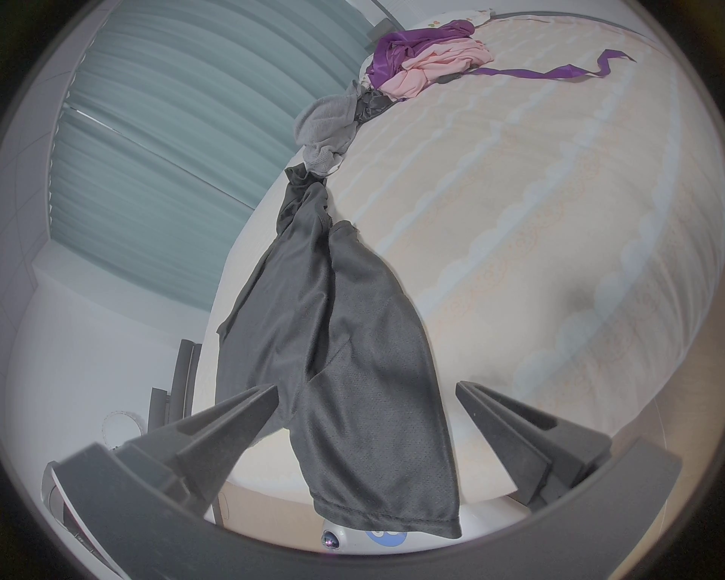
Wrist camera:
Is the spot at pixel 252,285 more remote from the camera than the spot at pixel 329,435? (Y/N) Y.
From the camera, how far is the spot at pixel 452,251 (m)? 0.13
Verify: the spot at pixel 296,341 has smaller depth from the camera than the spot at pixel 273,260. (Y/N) Y.
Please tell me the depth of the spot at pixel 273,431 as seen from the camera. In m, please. 0.19
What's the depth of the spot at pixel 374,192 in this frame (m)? 0.23
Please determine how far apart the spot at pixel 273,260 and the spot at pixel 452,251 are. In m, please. 0.36
